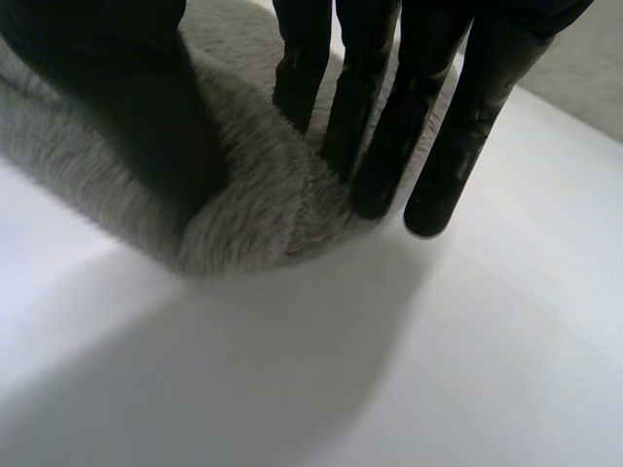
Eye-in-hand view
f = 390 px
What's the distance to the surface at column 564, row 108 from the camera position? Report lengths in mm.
582 millimeters.
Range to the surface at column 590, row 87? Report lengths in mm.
557 millimeters.
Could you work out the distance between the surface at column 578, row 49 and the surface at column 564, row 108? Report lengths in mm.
82 millimeters.
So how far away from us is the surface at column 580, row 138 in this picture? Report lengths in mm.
499 millimeters.
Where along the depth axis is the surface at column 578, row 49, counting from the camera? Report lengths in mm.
549 millimeters.
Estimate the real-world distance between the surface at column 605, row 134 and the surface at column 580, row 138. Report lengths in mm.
103 millimeters.
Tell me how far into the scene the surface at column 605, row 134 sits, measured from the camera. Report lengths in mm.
559 millimeters.
